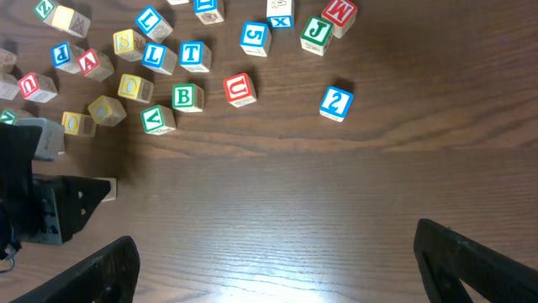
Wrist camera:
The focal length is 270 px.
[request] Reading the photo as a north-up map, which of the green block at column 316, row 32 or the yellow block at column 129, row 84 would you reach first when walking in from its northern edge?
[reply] The green block.
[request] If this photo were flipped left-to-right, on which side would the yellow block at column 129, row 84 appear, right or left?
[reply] Right.
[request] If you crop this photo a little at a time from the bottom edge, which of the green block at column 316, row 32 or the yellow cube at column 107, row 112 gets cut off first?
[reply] The yellow cube.
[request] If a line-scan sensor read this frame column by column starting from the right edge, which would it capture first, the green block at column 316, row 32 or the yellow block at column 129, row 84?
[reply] The green block.
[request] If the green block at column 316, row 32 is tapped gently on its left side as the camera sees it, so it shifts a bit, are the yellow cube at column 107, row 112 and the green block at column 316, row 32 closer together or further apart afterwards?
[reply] Further apart.
